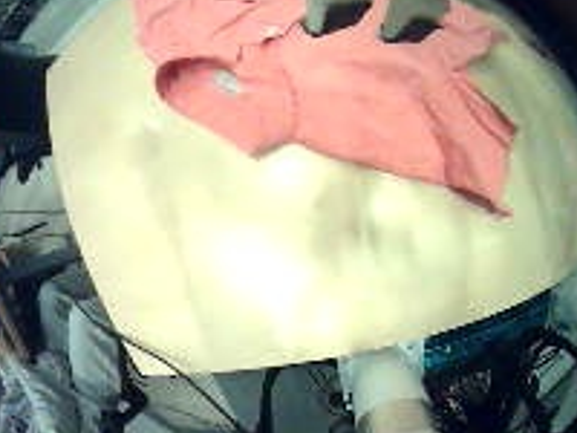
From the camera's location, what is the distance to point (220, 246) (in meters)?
0.25

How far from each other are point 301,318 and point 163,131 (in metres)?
0.30

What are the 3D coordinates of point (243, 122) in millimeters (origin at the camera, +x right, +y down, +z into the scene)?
(-44, -104, 236)

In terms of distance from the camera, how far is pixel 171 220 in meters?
0.26

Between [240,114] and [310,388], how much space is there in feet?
1.83

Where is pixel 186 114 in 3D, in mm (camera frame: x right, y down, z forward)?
(-114, -132, 244)

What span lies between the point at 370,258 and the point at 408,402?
0.16m

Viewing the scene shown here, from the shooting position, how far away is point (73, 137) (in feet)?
0.90

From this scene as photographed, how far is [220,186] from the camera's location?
0.25 metres

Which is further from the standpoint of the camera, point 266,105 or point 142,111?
point 142,111

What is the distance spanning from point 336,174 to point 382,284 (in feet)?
0.43

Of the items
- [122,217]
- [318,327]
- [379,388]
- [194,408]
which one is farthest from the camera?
[194,408]

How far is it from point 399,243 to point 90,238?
1.478ft

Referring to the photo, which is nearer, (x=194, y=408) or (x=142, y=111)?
(x=142, y=111)

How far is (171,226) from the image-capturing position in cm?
25.7

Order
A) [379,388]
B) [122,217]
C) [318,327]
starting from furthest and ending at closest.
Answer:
[122,217]
[318,327]
[379,388]

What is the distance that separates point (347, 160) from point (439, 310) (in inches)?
8.10

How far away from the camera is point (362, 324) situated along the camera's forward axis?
237mm

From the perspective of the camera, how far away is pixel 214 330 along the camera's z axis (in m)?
0.25

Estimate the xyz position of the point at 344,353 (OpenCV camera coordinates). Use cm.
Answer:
(8.0, 16.8, 23.8)

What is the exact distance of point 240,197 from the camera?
24.8 cm

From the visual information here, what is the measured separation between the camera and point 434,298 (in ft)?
0.75
